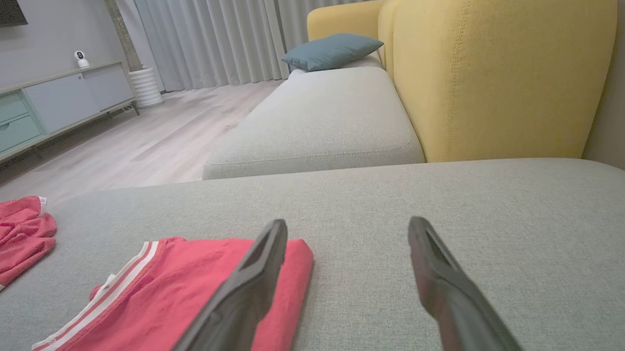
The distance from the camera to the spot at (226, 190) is 53.2 centimetres.
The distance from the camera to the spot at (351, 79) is 132.3 centimetres.
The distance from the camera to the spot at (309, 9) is 355.7 centimetres.
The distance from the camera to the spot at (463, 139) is 59.6 centimetres.
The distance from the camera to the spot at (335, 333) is 24.9 centimetres.
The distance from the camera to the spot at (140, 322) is 26.5 centimetres.
